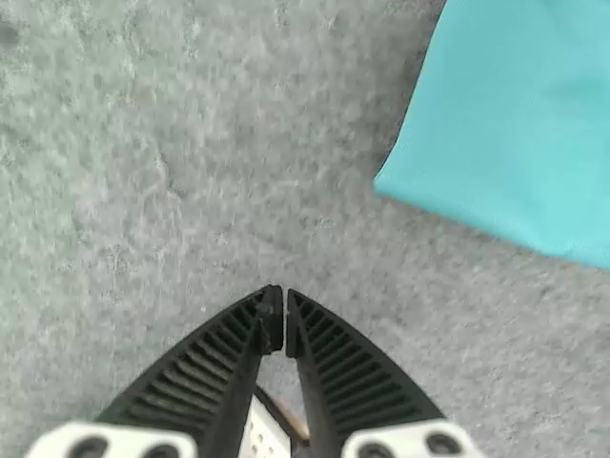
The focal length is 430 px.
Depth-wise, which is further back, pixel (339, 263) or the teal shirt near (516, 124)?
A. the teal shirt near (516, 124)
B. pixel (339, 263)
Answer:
B
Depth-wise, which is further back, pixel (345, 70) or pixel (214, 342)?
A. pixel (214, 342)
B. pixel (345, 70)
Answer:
B
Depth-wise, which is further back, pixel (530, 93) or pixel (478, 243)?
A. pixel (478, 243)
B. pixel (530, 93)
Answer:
A
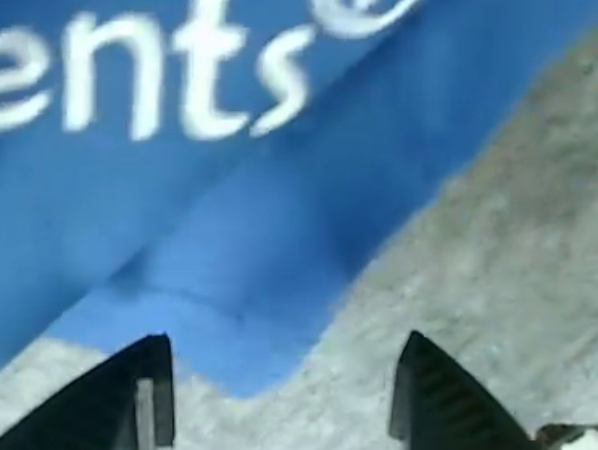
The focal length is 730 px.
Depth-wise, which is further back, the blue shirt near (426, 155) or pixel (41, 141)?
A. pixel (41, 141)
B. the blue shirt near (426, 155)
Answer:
B
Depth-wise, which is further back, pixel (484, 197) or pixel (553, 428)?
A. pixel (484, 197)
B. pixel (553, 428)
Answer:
B
